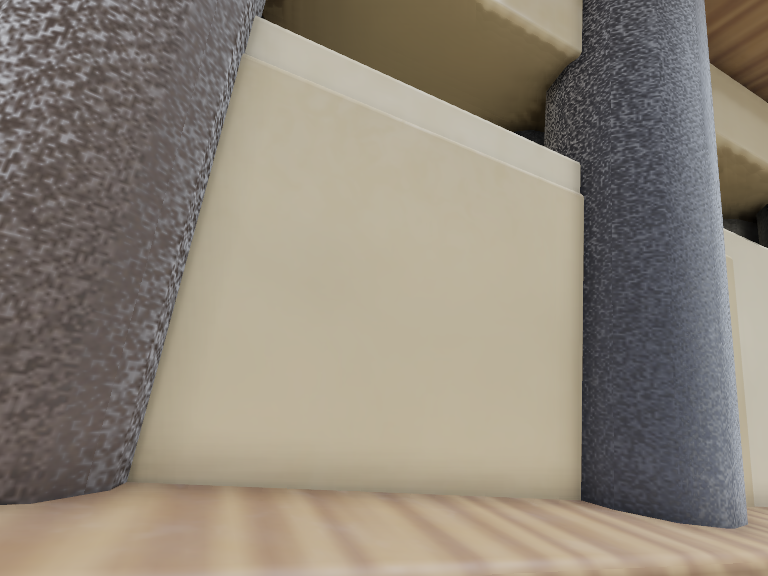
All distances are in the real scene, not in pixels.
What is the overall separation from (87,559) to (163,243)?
19.1 cm

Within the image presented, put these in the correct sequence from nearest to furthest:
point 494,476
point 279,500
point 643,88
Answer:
point 279,500, point 494,476, point 643,88

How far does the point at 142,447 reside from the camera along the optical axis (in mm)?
287

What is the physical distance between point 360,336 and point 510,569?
203 mm

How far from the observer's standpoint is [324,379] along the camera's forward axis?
348mm

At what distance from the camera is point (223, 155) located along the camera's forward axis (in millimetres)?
347

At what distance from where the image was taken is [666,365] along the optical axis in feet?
1.41

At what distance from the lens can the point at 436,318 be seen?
40.4 centimetres

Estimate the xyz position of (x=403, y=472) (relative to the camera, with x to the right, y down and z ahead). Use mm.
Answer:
(17, 165, 362)

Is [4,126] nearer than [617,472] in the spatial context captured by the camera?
Yes

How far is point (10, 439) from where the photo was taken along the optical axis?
0.709ft

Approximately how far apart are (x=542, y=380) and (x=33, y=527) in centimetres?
42.4

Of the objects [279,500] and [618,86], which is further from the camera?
[618,86]

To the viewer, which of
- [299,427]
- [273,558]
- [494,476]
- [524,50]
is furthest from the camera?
[524,50]

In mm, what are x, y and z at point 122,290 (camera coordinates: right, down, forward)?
(-169, 2, 261)

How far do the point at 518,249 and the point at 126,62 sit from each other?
1.294 feet

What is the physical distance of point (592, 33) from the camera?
1.915 feet

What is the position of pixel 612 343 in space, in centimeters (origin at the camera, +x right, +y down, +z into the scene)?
(25.6, 6.2, 45.3)

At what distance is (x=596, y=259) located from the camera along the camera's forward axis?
49.2 centimetres

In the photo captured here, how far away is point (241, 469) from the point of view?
0.31 metres

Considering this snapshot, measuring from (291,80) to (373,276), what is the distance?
0.20m

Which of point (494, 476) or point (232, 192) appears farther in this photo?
point (494, 476)

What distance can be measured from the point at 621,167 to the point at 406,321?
1.142 feet
